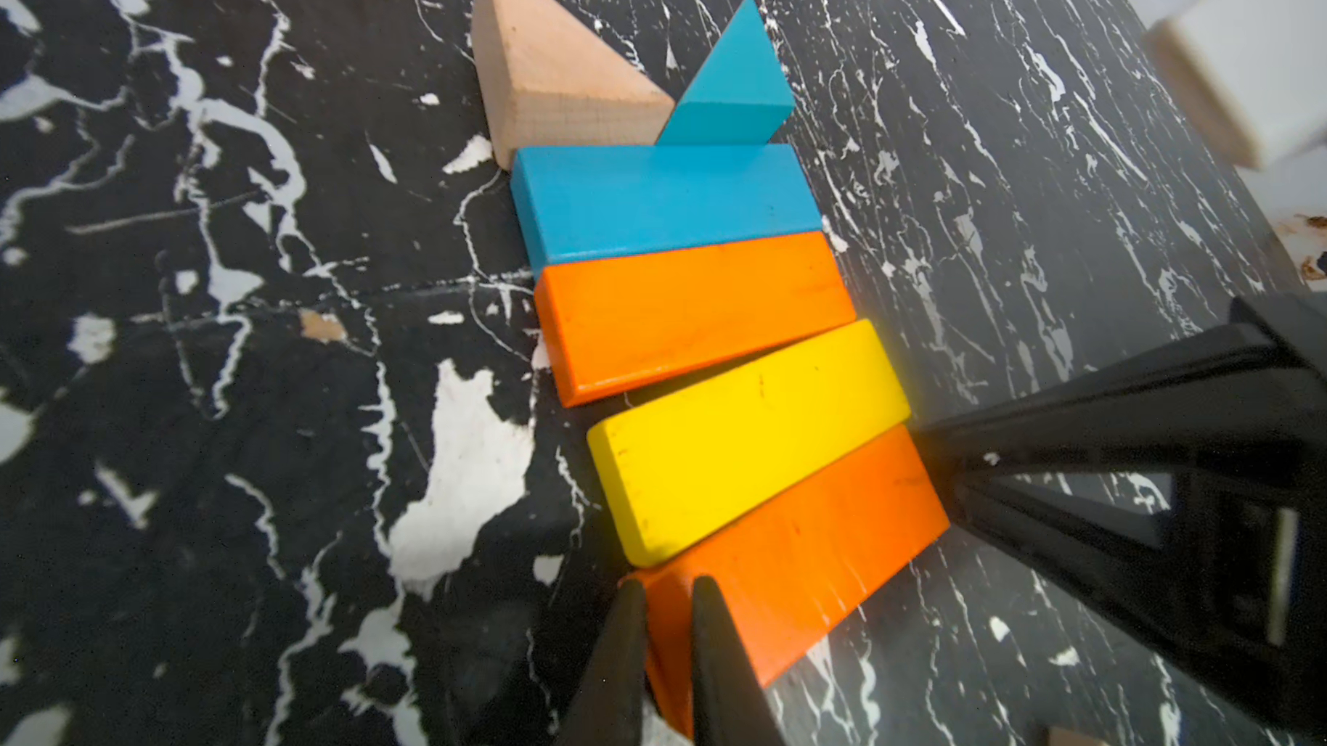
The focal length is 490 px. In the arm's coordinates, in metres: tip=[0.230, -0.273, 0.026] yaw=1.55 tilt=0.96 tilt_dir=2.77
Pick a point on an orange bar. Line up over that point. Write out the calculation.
Orange bar: at (692, 314)
Where the gripper would land: (672, 603)
Error right in the image ~ 0.006 m
Error up in the image ~ 0.059 m
Image right, in the arm's axes = (cos(yaw), sin(yaw)) = (cos(1.55), sin(1.55)) = (0.021, 1.000)
Image up, in the arm's axes = (-sin(yaw), cos(yaw)) = (-1.000, 0.021)
Move = error right * image right + error up * image up = 0.006 * (0.021, 1.000) + 0.059 * (-1.000, 0.021) = (-0.059, 0.007) m
New position = tip + move = (0.230, -0.273) + (-0.059, 0.007) = (0.171, -0.266) m
Length of the move = sqrt((-0.059)**2 + 0.007**2) = 0.059 m
Lined up already (within 0.02 m)? 0.059 >= 0.02, so no
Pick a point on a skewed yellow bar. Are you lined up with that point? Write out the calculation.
Skewed yellow bar: at (751, 432)
Where the gripper would land: (672, 603)
Error right in the image ~ 0.019 m
Error up in the image ~ 0.032 m
Image right, in the arm's axes = (cos(yaw), sin(yaw)) = (cos(1.55), sin(1.55)) = (0.021, 1.000)
Image up, in the arm's axes = (-sin(yaw), cos(yaw)) = (-1.000, 0.021)
Move = error right * image right + error up * image up = 0.019 * (0.021, 1.000) + 0.032 * (-1.000, 0.021) = (-0.032, 0.020) m
New position = tip + move = (0.230, -0.273) + (-0.032, 0.020) = (0.198, -0.253) m
Length of the move = sqrt((-0.032)**2 + 0.020**2) = 0.038 m
Lined up (within 0.02 m)? 0.038 >= 0.02, so no
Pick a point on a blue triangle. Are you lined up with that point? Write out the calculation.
Blue triangle: at (737, 85)
Where the gripper would land: (672, 603)
Error right in the image ~ 0.012 m
Error up in the image ~ 0.116 m
Image right, in the arm's axes = (cos(yaw), sin(yaw)) = (cos(1.55), sin(1.55)) = (0.021, 1.000)
Image up, in the arm's axes = (-sin(yaw), cos(yaw)) = (-1.000, 0.021)
Move = error right * image right + error up * image up = 0.012 * (0.021, 1.000) + 0.116 * (-1.000, 0.021) = (-0.116, 0.014) m
New position = tip + move = (0.230, -0.273) + (-0.116, 0.014) = (0.114, -0.259) m
Length of the move = sqrt((-0.116)**2 + 0.014**2) = 0.117 m
Lined up (within 0.02 m)? 0.117 >= 0.02, so no
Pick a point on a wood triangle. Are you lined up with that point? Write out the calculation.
Wood triangle: at (549, 70)
Where the gripper would land: (672, 603)
Error right in the image ~ -0.037 m
Error up in the image ~ 0.101 m
Image right, in the arm's axes = (cos(yaw), sin(yaw)) = (cos(1.55), sin(1.55)) = (0.021, 1.000)
Image up, in the arm's axes = (-sin(yaw), cos(yaw)) = (-1.000, 0.021)
Move = error right * image right + error up * image up = -0.037 * (0.021, 1.000) + 0.101 * (-1.000, 0.021) = (-0.102, -0.035) m
New position = tip + move = (0.230, -0.273) + (-0.102, -0.035) = (0.128, -0.308) m
Length of the move = sqrt((-0.102)**2 + (-0.035)**2) = 0.108 m
Lined up (within 0.02 m)? 0.108 >= 0.02, so no
